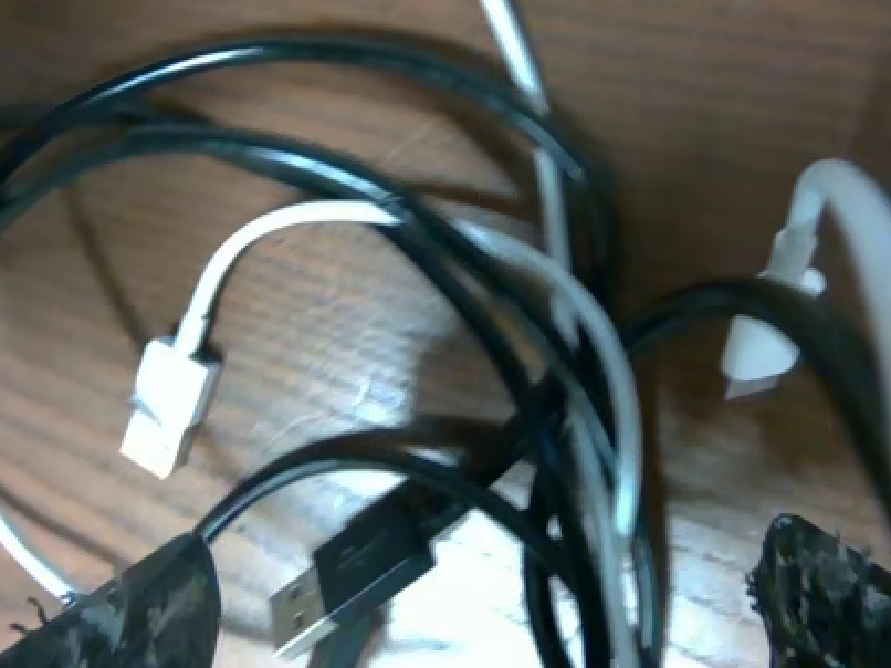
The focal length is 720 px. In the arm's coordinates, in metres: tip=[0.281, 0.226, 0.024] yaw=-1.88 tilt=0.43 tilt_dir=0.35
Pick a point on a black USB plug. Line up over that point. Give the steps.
Black USB plug: pixel (374, 558)
Going straight down, the gripper lands at: (511, 542)
Gap right in the picture: about -0.024 m
Gap up in the picture: about -0.006 m
Picture right, in the arm's axes = (cos(yaw), sin(yaw)) = (cos(-1.88), sin(-1.88)) = (-0.304, -0.953)
Picture up, in the arm's axes = (-sin(yaw), cos(yaw)) = (0.953, -0.304)
Move = gap right * picture right + gap up * picture up = -0.024 * (-0.304, -0.953) + (-0.006) * (0.953, -0.304) = (0.002, 0.025) m
Target = tip + move = (0.281, 0.226) + (0.002, 0.025) = (0.283, 0.251) m
Length of the move = sqrt(0.002^2 + 0.025^2) = 0.025 m
Lined up to begin with (within 0.02 m)? 0.025 >= 0.02, so no
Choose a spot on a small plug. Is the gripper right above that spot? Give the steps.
Small plug: pixel (177, 374)
Going straight down, the gripper lands at: (511, 542)
Gap right in the picture: about -0.068 m
Gap up in the picture: about 0.026 m
Picture right, in the arm's axes = (cos(yaw), sin(yaw)) = (cos(-1.88), sin(-1.88)) = (-0.304, -0.953)
Picture up, in the arm's axes = (-sin(yaw), cos(yaw)) = (0.953, -0.304)
Move = gap right * picture right + gap up * picture up = -0.068 * (-0.304, -0.953) + 0.026 * (0.953, -0.304) = (0.045, 0.057) m
Target = tip + move = (0.281, 0.226) + (0.045, 0.057) = (0.326, 0.283) m
Length of the move = sqrt(0.045^2 + 0.057^2) = 0.073 m
Lined up (within 0.02 m)? 0.073 >= 0.02, so no
